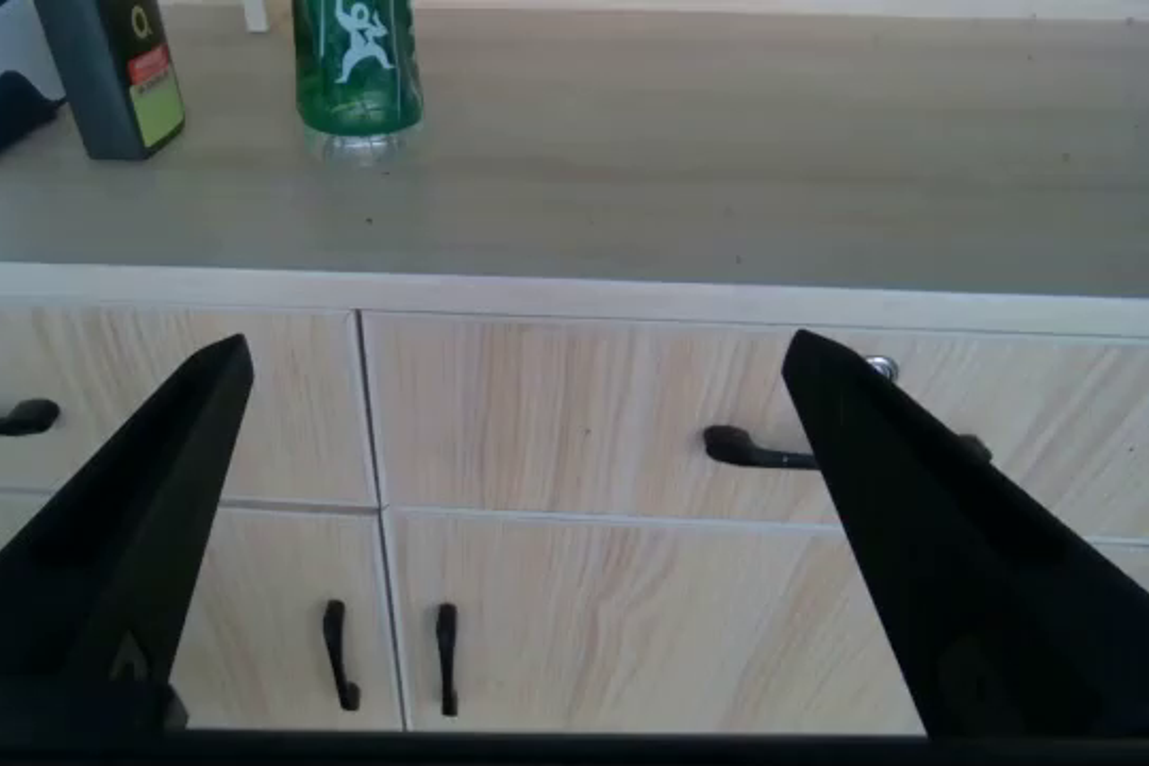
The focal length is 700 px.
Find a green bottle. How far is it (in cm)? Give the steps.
Pixel: (358, 88)
Edges: (296, 78), (417, 74)
Size in pixels = √((417 - 296)² + (78 - 74)²) = 121 px
Actual size ≈ 5.8 cm
Depth = focal length × actual size / size in pixels = 700 × 5.8 / 121 = 33.6 cm
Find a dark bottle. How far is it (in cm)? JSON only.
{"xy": [107, 39], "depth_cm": 34.3}
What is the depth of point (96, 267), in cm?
28.8
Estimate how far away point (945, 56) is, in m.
0.539
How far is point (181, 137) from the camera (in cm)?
39.7
